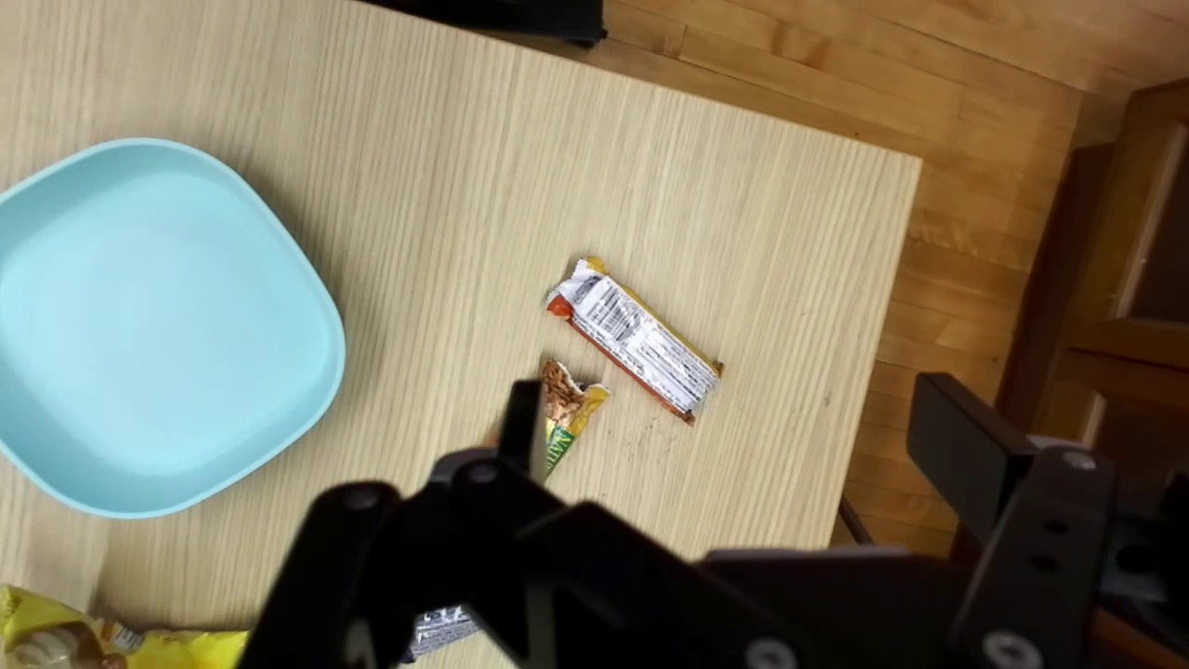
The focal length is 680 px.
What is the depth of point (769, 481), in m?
0.472
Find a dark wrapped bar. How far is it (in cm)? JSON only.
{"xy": [441, 631], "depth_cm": 42.8}
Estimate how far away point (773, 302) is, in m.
0.457
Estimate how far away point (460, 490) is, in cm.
10.8
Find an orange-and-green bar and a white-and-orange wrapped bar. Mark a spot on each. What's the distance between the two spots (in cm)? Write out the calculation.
Orange-and-green bar: pixel (562, 413), depth ≈ 41.5 cm
White-and-orange wrapped bar: pixel (641, 338), depth ≈ 41.7 cm
Gap across the image ≈ 6.7 cm
Depth gap = 41.7 - 41.5 = 0.2 cm
Total distance = sqrt(gap across the image^2 + depth gap^2) = sqrt(6.7^2 + 0.2^2) = 6.7 cm
